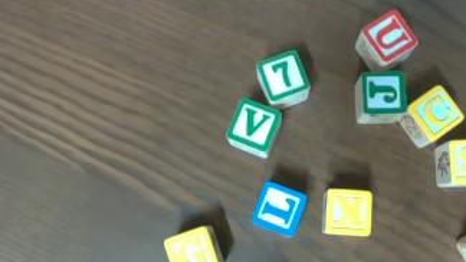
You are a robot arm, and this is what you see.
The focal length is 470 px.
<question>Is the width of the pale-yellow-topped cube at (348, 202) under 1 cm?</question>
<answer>No</answer>
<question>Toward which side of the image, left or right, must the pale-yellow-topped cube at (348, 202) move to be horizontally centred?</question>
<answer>left</answer>
